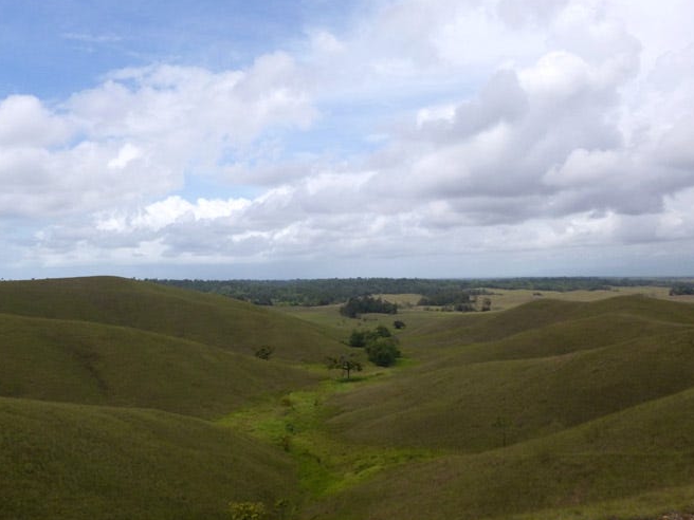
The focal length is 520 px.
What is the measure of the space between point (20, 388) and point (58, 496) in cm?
4741

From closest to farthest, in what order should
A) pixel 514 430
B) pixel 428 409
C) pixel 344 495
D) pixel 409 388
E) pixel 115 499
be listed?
pixel 115 499
pixel 344 495
pixel 514 430
pixel 428 409
pixel 409 388

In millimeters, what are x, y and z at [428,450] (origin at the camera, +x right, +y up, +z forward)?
(7830, -18448, 51068)

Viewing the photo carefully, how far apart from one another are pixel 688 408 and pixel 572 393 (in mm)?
13626

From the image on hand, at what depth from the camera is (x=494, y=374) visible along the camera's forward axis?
216 ft

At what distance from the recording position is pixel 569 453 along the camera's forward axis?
36.6m

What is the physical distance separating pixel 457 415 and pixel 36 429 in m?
40.2

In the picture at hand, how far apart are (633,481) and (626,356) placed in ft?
96.4

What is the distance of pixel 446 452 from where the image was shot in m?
49.6

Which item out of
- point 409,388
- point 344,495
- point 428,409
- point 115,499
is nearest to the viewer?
point 115,499

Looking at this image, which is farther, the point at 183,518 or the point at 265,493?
the point at 265,493

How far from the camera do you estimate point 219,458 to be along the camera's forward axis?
4657cm

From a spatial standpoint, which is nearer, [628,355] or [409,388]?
[628,355]

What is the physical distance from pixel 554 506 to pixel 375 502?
12.5 meters

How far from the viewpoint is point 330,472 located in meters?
49.2

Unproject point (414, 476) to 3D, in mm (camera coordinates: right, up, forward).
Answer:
(5144, -16791, 40983)

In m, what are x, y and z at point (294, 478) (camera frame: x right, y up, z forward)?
(-4.95, -20.41, 48.71)

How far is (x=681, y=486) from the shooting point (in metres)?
29.9

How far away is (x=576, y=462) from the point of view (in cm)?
3518

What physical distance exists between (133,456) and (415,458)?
81.2 feet

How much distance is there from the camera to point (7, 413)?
40513mm

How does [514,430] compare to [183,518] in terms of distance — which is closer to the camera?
[183,518]
